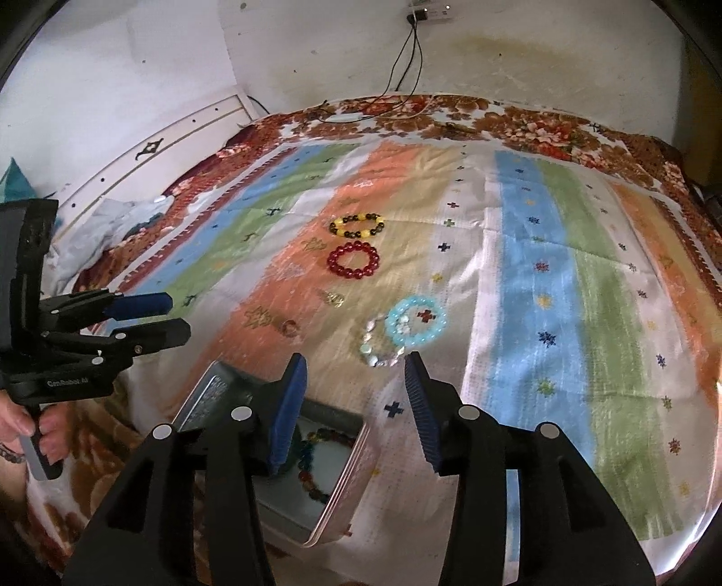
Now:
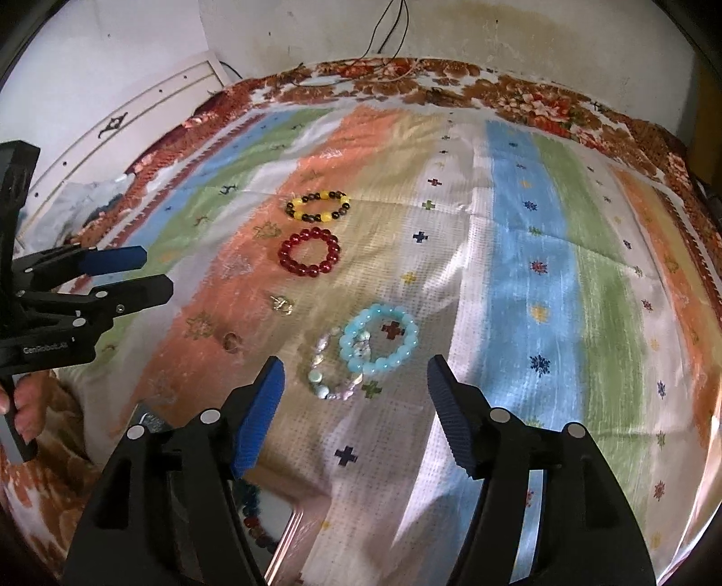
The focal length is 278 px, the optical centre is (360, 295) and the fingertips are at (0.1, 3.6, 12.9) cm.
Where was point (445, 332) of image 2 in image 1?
[468, 315]
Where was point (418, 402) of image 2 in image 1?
[450, 364]
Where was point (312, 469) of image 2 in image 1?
[365, 421]
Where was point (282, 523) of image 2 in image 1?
[336, 471]
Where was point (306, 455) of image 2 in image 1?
[359, 411]
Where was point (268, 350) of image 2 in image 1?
[323, 333]
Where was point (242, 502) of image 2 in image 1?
[298, 457]
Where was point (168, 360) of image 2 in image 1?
[228, 344]
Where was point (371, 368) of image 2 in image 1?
[411, 341]
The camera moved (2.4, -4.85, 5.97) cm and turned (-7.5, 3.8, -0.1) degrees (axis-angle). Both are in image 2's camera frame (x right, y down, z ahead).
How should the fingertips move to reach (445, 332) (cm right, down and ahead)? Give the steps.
Same point in image 1: (468, 315)
Lens distortion: small
Corrected for the turn = (468, 315) rotated by (7.5, -3.8, 0.1) degrees = (447, 279)
Disparity in y = 279 - 332 = -53 px
Pixels from centre = 279 - 295 = -16 px
Depth = (focal length * move down - pixels from centre * move ahead) / disparity = (278 * (-4.85) - (-16) * 5.97) / (-53) = (-1348.3 - (-95.52)) / (-53) = -1252.78 / (-53) = 23.6 cm
Right of the camera: about 7.5 cm
Down from the camera: about 3.3 cm
From the fingertips = (right, down, depth) - fingertips = (7.5, 3.3, 23.6) - (0.1, 3.6, 12.9) = (7.4, -0.3, 10.7) cm
Between the fingers? no
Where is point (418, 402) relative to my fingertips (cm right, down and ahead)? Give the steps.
Same point in image 1: (450, 364)
Lens distortion: small
Corrected for the turn = (450, 364) rotated by (7.5, -3.8, 0.1) degrees = (428, 326)
Disparity in y = 326 - 402 = -76 px
Pixels from centre = 326 - 295 = 31 px
Depth = (focal length * move down - pixels from centre * move ahead) / disparity = (278 * (-4.85) - 31 * 5.97) / (-76) = (-1348.3 - 185.07) / (-76) = -1533.37 / (-76) = 20.2 cm
Right of the camera: about 4.6 cm
Down from the camera: about 8.4 cm
From the fingertips = (right, down, depth) - fingertips = (4.6, 8.4, 20.2) - (0.1, 3.6, 12.9) = (4.5, 4.8, 7.3) cm
Between the fingers? no
